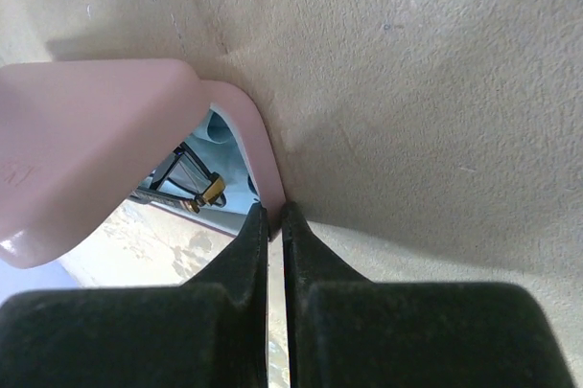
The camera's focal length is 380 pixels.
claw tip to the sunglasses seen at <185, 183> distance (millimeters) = 42
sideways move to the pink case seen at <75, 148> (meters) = 0.052 left
